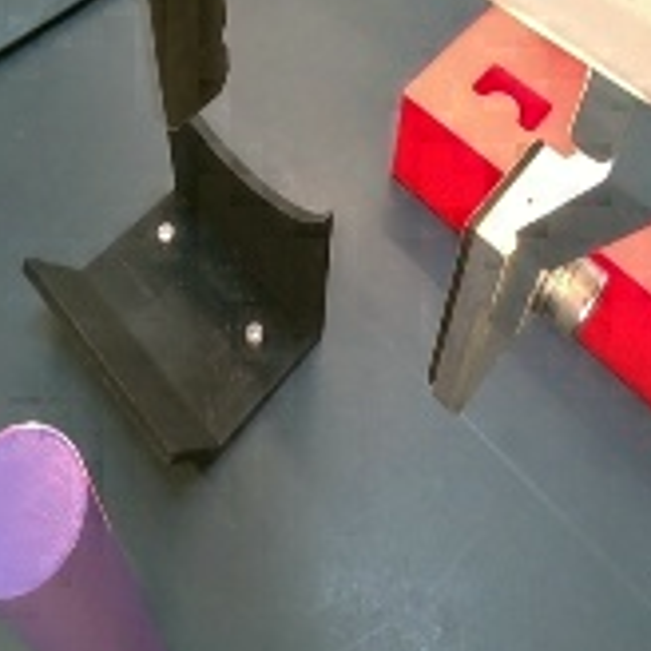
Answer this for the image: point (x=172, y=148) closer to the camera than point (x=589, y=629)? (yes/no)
No.
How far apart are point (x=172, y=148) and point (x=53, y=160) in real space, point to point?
9.9 centimeters.
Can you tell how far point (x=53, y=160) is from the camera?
39.5 centimeters.
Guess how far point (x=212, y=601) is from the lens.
28.1 centimeters.
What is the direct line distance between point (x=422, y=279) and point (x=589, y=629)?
16.2 centimeters.
